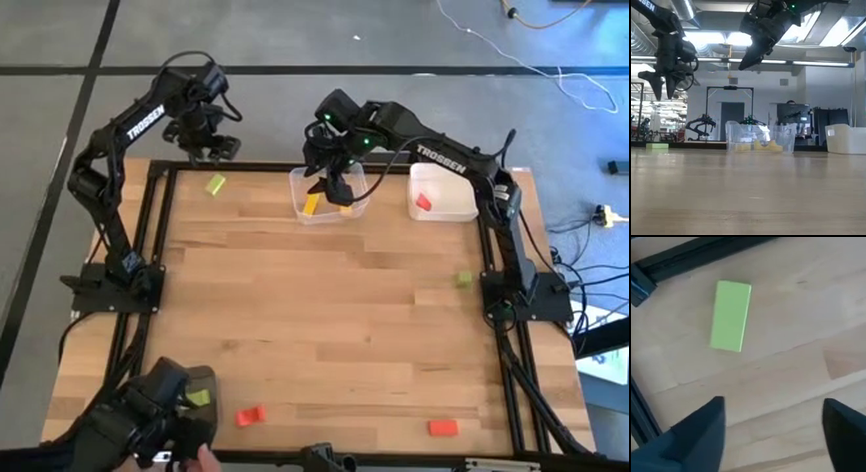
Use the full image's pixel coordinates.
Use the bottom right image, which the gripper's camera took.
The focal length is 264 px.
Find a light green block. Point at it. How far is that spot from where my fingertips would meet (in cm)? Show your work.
Where the fingertips would meet: at (775, 410), depth ≈ 11.0 cm
Light green block: at (730, 315), depth ≈ 23.2 cm
Ahead = object depth - fingertip depth = 23.2 - 11.0 = 12.2 cm
Right of the fingertips ≈ -2.8 cm
Down from the fingertips ≈ -6.2 cm
Distance = sqrt(ahead^2 + right^2 + down^2) = sqrt(12.2^2 + (-2.8)^2 + (-6.2)^2) = 14.0 cm
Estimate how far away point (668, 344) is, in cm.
25.2
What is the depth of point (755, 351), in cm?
25.7
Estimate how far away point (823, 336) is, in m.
0.26
